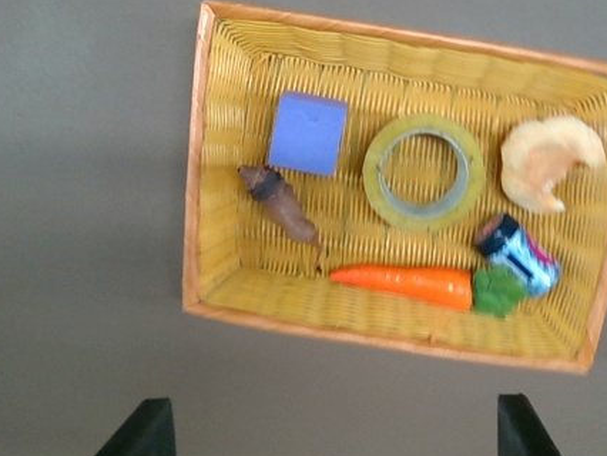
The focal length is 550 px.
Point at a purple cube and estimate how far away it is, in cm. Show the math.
Pixel: (308, 128)
Edges: (300, 169), (315, 95)
Apparent size = sqrt((315 - 300)^2 + (169 - 95)^2) = 76 px
Actual size ≈ 6.7 cm
Distance from the camera = focal length * actual size / apparent size = 550 * 6.7 / 76 = 48.5 cm
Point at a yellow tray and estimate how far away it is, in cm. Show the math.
Pixel: (251, 278)
Edges: (378, 345), (426, 34)
Apparent size = sqrt((426 - 378)^2 + (345 - 34)^2) = 315 px
Actual size ≈ 28.4 cm
Distance from the camera = focal length * actual size / apparent size = 550 * 28.4 / 315 = 49.6 cm
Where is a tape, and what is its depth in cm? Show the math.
Pixel: (435, 215)
Edges: (364, 173), (483, 173)
Apparent size = 483 - 364 = 119 px
Actual size ≈ 11.2 cm
Distance from the camera = focal length * actual size / apparent size = 550 * 11.2 / 119 = 51.8 cm
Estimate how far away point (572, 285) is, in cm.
54.0
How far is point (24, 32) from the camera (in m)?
0.533
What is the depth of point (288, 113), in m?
0.480
